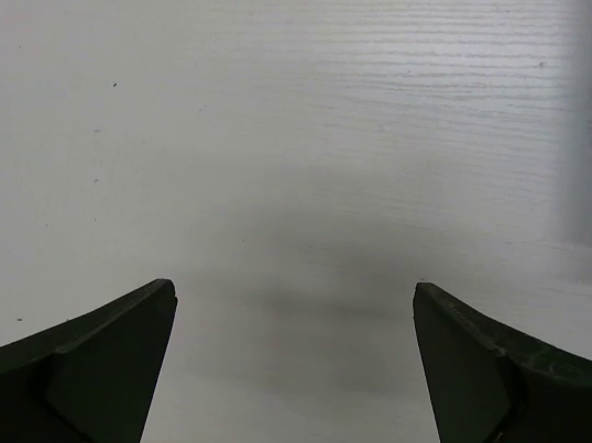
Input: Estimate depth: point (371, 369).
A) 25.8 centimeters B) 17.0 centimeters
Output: A
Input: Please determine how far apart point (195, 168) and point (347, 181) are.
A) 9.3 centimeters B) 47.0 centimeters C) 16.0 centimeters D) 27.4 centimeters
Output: A
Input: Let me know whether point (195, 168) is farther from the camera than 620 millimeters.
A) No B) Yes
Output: A
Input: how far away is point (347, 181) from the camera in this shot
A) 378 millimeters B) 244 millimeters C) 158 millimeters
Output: B
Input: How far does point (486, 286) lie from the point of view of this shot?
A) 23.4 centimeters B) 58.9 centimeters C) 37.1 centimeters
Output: A
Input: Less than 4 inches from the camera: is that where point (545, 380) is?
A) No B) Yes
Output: B
